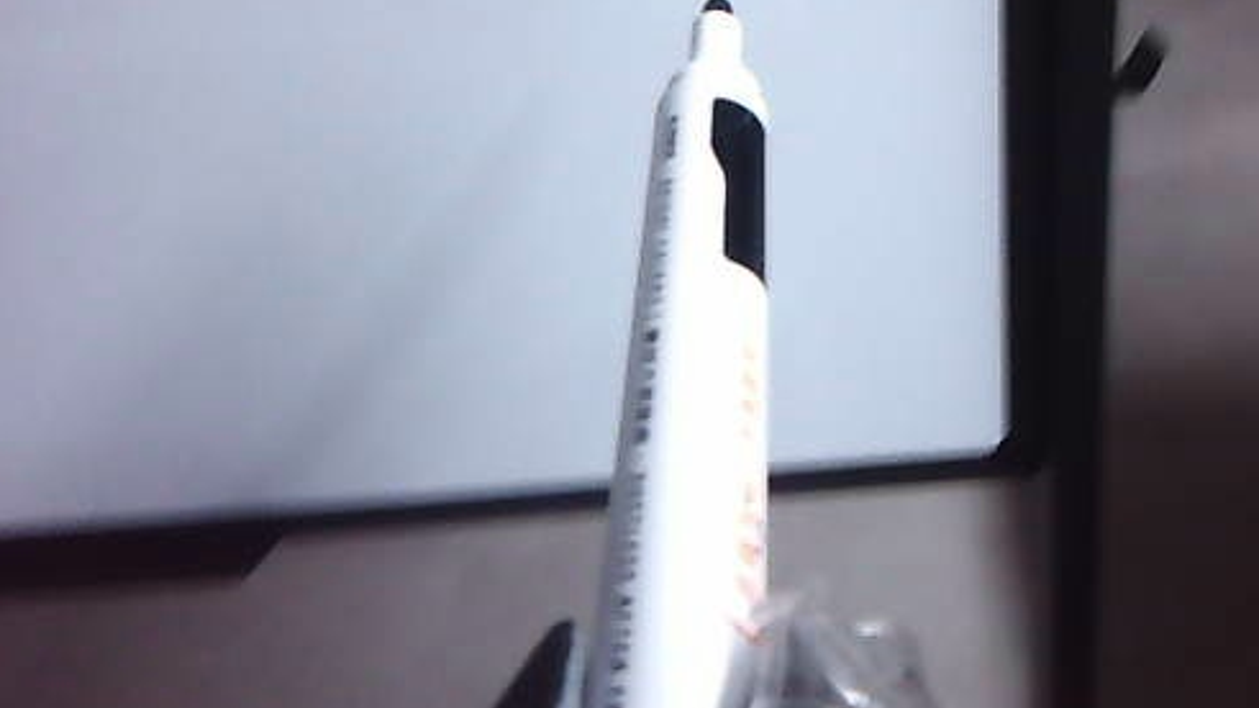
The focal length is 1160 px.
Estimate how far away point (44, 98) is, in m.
0.408
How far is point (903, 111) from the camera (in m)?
0.421
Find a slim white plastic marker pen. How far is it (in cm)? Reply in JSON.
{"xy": [667, 670], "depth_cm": 8.8}
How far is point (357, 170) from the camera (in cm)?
42.4
